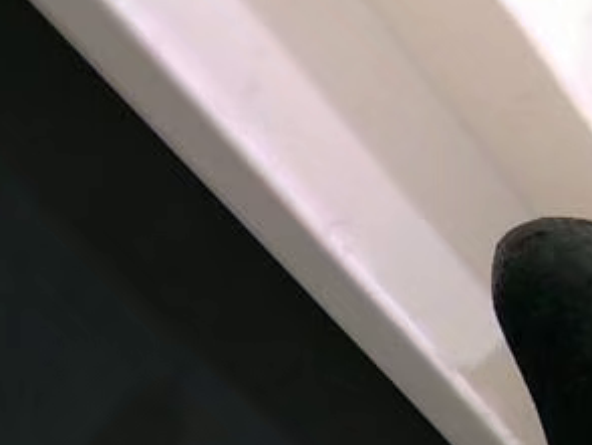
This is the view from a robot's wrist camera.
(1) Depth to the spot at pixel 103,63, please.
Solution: 0.133 metres
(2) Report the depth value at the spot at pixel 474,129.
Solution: 0.174 metres
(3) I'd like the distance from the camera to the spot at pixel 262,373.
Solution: 0.170 metres
